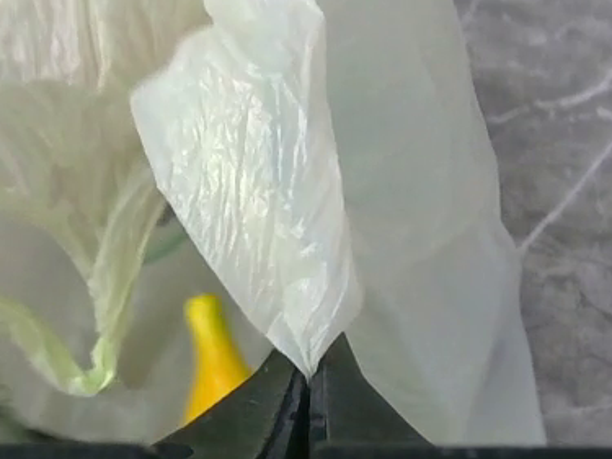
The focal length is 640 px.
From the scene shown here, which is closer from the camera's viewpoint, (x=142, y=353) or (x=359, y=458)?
(x=359, y=458)

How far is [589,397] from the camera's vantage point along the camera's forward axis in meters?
0.286

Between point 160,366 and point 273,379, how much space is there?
0.225 meters

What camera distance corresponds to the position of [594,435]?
28.2 cm

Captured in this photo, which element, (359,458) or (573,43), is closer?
(359,458)

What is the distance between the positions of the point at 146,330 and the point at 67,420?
0.061 meters

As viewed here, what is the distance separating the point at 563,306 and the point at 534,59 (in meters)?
0.124

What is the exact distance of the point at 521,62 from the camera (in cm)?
32.0

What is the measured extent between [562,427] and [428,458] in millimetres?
287

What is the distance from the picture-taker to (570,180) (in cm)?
30.4

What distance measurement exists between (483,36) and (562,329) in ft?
0.498

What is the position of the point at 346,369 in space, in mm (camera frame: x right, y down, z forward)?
(7, 24, 109)

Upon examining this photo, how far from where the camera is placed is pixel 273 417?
8.9 centimetres

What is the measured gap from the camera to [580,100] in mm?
310

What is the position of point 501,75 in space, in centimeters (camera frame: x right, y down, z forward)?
(9.9, -7.7, 32.1)

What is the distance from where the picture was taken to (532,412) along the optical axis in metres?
0.289

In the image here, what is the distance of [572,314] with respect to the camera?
0.963ft

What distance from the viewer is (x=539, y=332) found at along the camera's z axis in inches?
11.64

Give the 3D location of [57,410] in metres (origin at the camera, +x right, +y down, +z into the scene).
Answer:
(-0.124, 0.091, 0.324)
